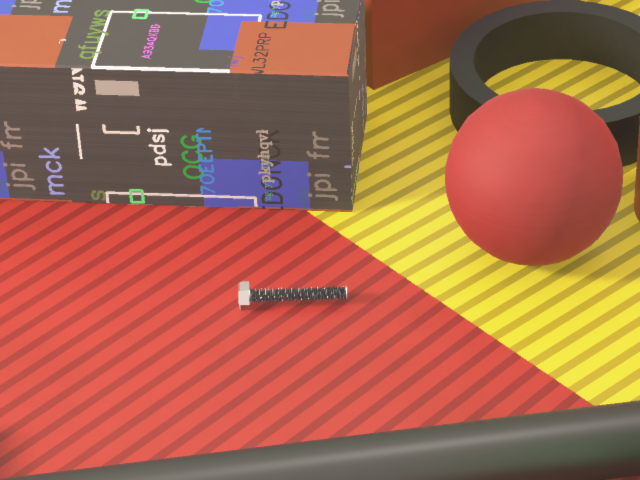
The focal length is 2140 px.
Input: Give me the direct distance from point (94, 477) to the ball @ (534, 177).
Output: 0.196 meters
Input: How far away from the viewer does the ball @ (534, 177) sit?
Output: 0.771 meters
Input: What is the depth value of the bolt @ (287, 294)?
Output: 0.798 meters
